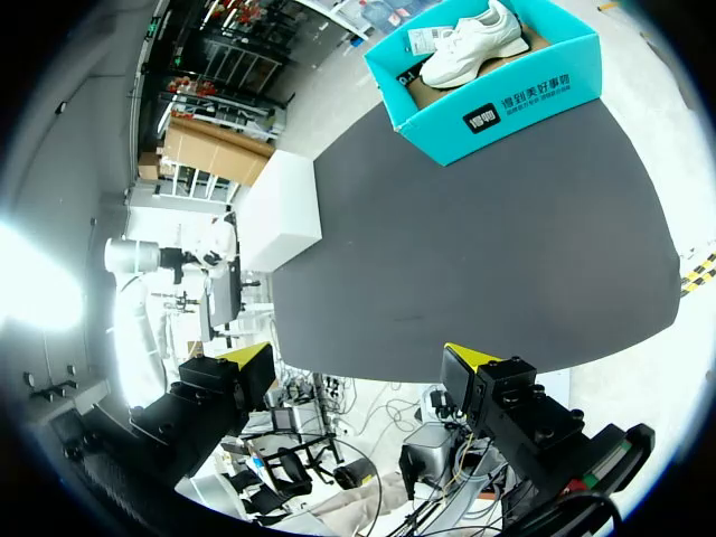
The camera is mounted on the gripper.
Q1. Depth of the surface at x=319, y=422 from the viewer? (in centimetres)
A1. 176

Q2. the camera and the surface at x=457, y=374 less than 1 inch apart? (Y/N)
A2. N

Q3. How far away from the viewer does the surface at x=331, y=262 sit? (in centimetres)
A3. 66

